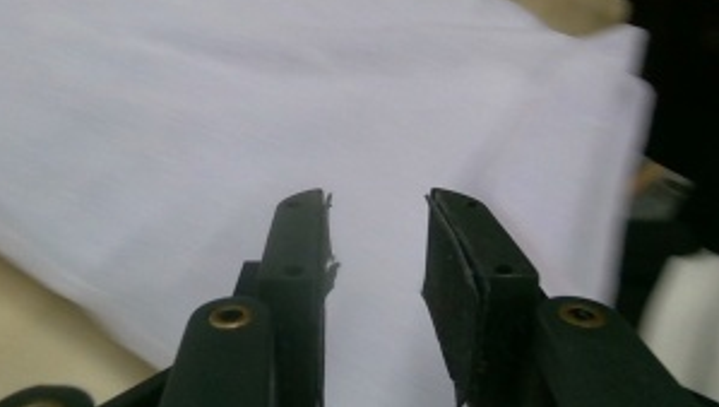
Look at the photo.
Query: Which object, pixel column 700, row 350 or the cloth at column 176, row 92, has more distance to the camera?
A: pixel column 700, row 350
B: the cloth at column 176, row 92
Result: A
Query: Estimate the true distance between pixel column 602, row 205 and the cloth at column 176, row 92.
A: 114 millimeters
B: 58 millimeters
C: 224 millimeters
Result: C
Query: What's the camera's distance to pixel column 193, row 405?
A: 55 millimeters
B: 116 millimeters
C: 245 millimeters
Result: A
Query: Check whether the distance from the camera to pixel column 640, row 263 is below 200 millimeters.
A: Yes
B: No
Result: B
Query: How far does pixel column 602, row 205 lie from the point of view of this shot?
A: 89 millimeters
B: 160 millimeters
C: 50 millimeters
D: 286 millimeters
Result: D
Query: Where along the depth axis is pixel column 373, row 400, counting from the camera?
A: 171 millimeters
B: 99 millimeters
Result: A
